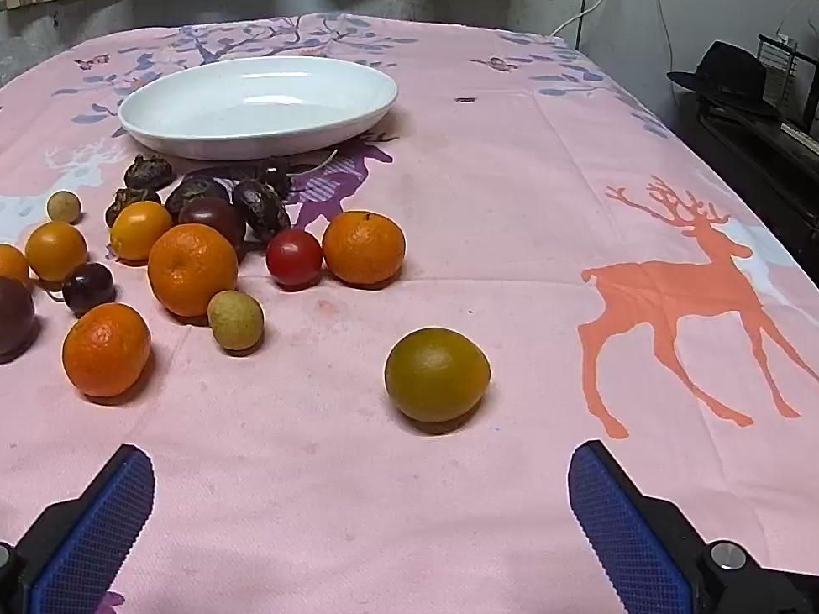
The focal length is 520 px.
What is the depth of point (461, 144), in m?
0.424
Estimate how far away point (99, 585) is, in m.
0.076
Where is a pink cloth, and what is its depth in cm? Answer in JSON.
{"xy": [343, 600], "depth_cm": 14.0}
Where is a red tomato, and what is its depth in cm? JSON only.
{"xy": [292, 251], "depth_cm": 26.4}
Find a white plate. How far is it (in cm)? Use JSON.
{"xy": [227, 111], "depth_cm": 47.5}
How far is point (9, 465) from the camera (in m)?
0.168
